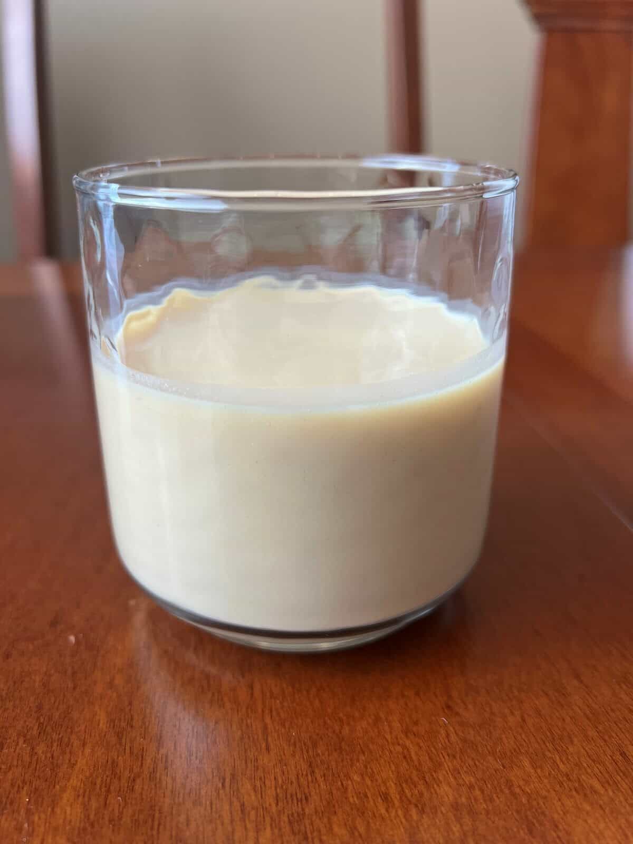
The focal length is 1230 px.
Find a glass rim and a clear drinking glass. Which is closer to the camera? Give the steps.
Glass rim: at (285, 198), depth ≈ 21.3 cm
Clear drinking glass: at (296, 385), depth ≈ 24.1 cm
Compare the depths: 21.3 < 24.1
Answer: glass rim
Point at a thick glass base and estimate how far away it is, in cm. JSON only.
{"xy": [299, 637], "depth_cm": 24.0}
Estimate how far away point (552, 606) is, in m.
0.264
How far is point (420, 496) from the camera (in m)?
0.236
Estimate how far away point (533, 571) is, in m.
0.278
